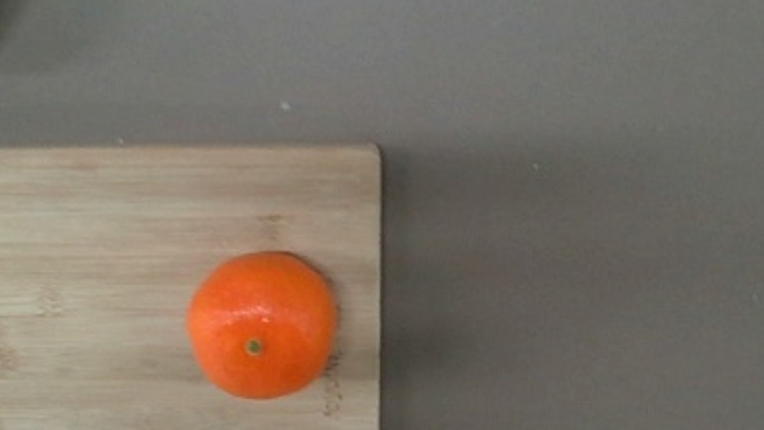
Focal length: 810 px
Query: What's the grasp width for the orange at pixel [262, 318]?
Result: 0.072 meters
